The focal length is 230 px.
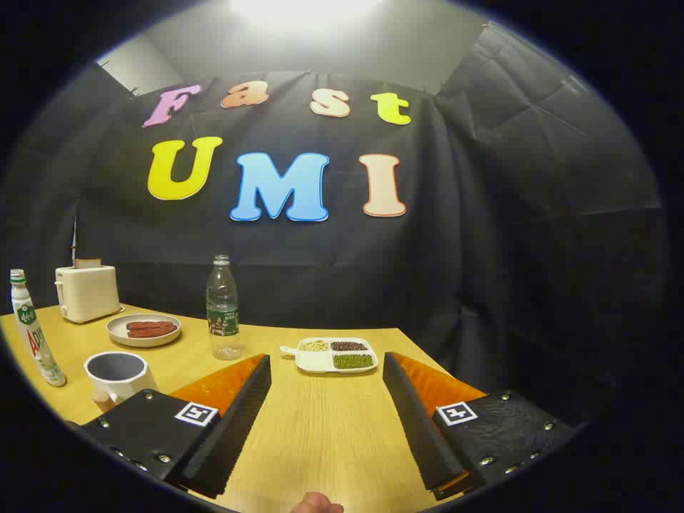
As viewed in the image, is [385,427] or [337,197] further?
[337,197]

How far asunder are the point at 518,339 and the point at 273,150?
3.532ft

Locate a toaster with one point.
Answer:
[86, 290]

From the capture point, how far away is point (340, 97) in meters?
0.724

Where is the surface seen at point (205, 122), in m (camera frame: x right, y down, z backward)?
(-0.530, -0.622, -0.658)

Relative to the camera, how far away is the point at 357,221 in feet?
2.419

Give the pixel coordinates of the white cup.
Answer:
(117, 376)

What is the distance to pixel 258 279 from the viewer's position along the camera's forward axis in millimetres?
695

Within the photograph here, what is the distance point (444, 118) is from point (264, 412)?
1172mm

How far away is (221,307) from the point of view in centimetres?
37.8

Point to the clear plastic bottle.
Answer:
[223,308]

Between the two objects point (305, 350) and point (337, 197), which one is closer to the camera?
point (305, 350)

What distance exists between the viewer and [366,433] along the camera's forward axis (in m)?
0.187

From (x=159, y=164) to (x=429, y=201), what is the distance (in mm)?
1037

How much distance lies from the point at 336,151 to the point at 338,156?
2.4 cm

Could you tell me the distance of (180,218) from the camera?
25.85 inches

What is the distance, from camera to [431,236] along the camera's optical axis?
76.4 cm

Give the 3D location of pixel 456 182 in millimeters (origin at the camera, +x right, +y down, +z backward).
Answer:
(420, -316, -747)

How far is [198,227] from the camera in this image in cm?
66.7

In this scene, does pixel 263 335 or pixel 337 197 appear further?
pixel 337 197

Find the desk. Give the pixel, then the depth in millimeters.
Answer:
(325, 427), 200 millimeters
